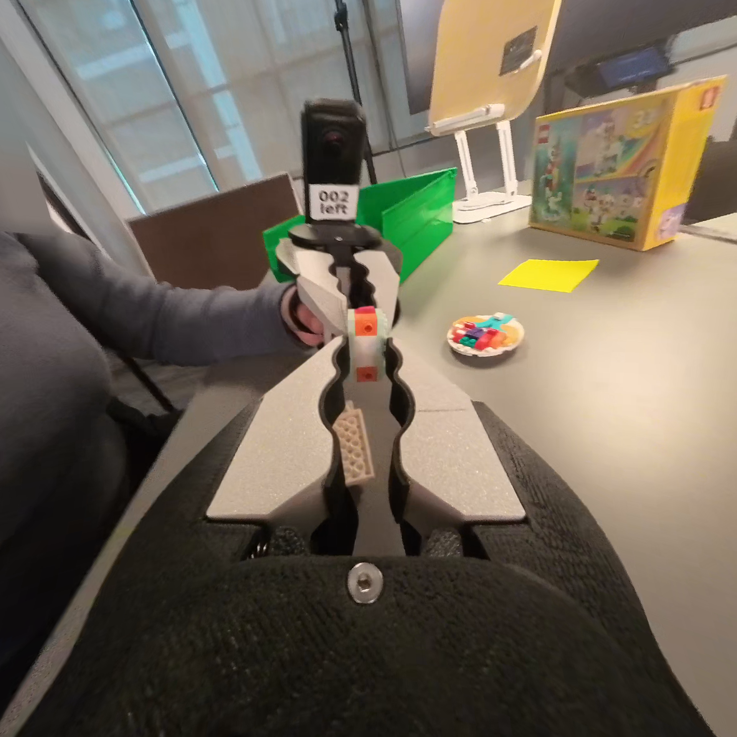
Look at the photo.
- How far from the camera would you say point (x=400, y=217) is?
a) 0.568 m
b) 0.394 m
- b) 0.394 m
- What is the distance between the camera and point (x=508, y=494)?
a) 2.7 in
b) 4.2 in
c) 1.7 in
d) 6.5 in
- a) 2.7 in
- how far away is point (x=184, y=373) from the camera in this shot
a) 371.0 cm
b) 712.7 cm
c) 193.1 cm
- c) 193.1 cm
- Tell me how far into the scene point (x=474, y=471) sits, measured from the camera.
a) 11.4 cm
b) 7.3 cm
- b) 7.3 cm
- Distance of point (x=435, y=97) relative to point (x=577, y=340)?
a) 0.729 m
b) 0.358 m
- a) 0.729 m
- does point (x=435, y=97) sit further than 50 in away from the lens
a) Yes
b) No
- b) No
